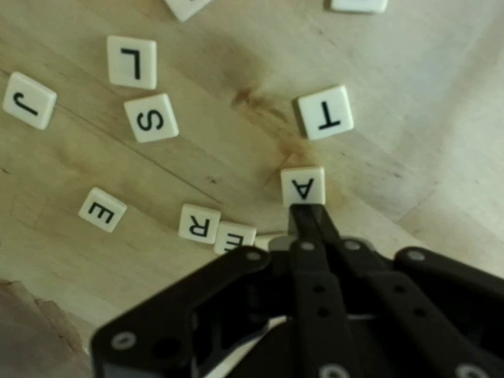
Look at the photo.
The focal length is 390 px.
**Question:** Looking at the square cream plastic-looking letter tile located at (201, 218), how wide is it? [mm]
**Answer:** 19mm

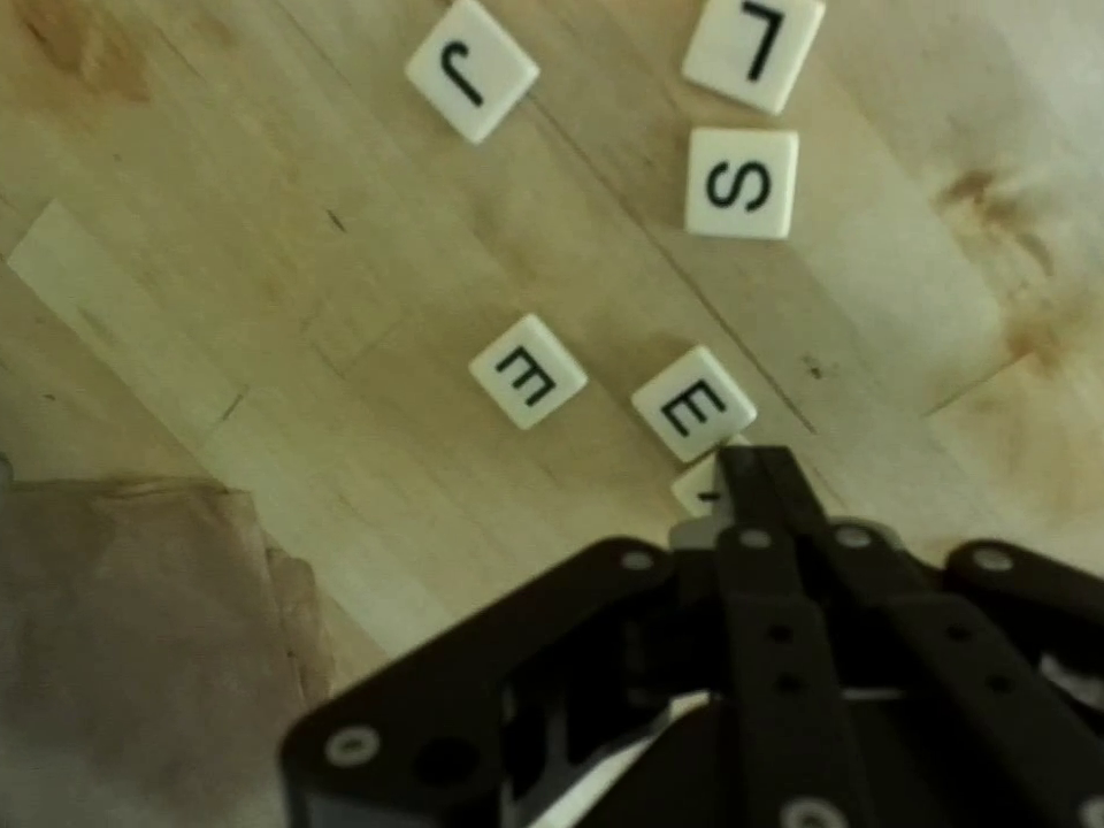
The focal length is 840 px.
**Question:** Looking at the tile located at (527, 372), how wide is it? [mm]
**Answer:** 19mm

